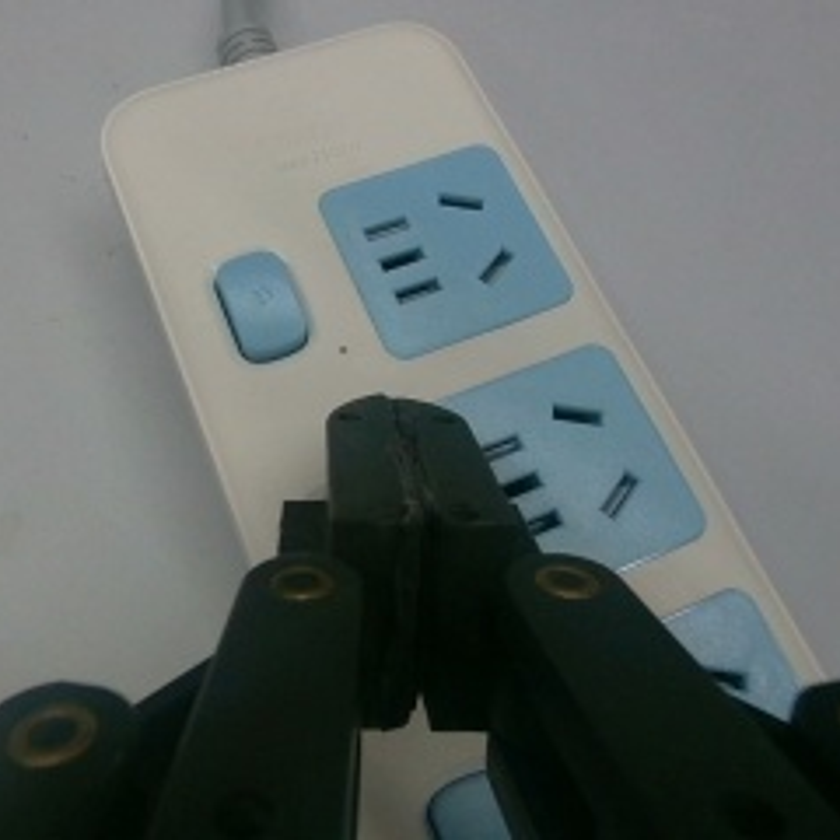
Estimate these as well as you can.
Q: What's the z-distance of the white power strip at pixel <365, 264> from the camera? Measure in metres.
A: Around 0.126 m.
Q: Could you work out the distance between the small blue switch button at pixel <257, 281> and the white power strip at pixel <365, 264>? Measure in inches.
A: Around 0.7 in.
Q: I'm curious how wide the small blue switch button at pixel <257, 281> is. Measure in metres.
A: Around 0.012 m.
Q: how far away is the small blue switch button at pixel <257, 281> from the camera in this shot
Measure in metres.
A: Around 0.122 m.
